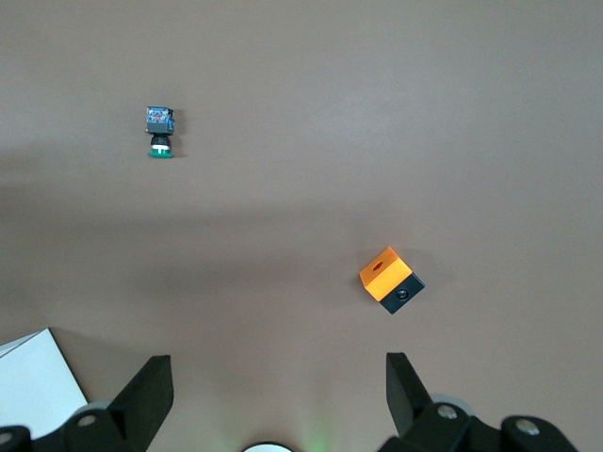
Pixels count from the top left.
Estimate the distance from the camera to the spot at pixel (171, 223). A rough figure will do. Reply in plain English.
Along the camera's viewing axis, the spot at pixel (171, 223) is 0.64 m out.
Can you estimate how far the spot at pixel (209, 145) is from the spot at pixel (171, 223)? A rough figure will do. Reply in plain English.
A straight line from the spot at pixel (171, 223) to the spot at pixel (209, 145) would be 0.15 m long.
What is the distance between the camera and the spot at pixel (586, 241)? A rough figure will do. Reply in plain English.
The picture puts the spot at pixel (586, 241) at a depth of 0.62 m.
